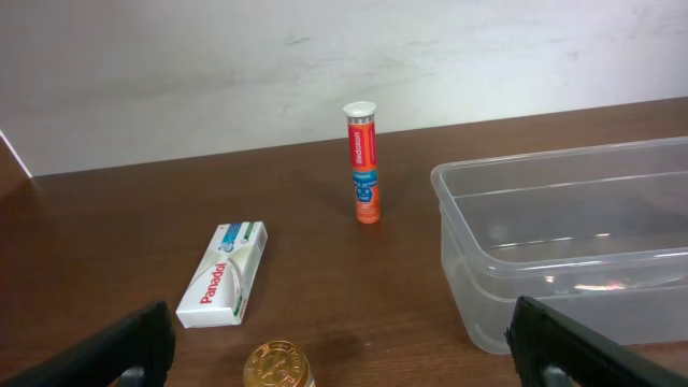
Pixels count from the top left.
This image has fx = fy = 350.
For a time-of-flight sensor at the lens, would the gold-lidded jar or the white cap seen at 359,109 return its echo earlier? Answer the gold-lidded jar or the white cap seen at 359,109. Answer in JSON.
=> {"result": "the gold-lidded jar"}
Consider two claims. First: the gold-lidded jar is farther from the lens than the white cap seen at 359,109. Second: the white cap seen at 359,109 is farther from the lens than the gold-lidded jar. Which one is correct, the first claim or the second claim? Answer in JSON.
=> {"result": "the second claim"}
